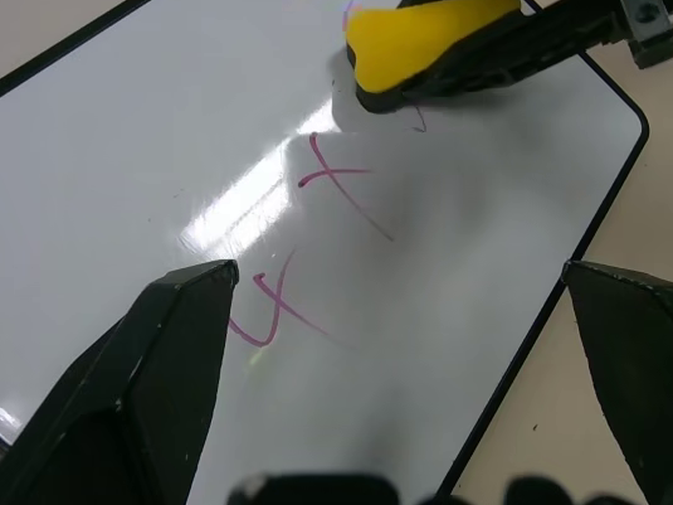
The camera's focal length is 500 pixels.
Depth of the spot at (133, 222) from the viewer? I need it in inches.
I'd estimate 6.9 inches.
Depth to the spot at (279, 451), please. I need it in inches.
6.8 inches or so.
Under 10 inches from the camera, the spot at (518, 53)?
Yes.
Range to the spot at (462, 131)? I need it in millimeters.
That's 226 millimeters.
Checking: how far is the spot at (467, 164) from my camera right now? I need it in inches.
8.9 inches.
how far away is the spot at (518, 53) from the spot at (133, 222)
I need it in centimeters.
Looks like 14.4 centimeters.
